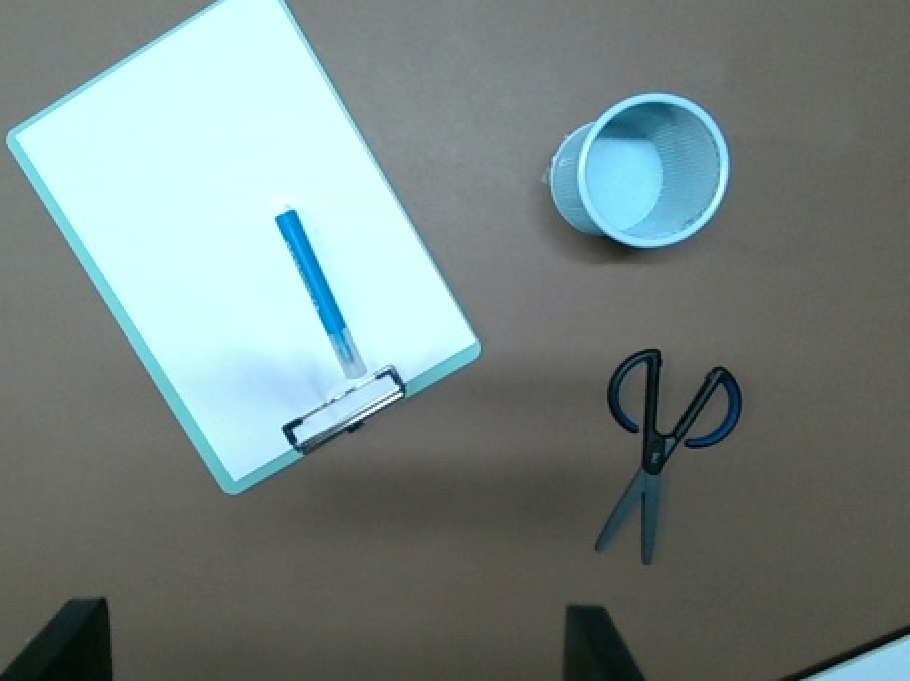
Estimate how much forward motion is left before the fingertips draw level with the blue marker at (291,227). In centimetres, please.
39 centimetres.
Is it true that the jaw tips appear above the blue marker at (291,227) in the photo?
No.
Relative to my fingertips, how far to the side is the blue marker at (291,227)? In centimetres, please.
Left 6 centimetres.
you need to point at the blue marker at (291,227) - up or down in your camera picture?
Up.
